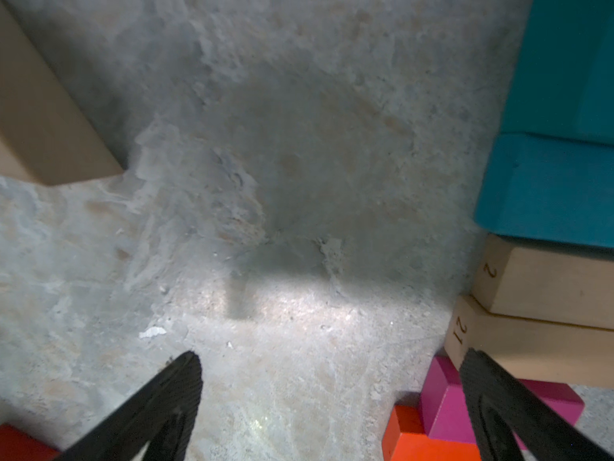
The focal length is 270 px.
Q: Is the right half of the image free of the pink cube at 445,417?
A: No.
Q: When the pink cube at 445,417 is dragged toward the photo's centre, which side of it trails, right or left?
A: Right.
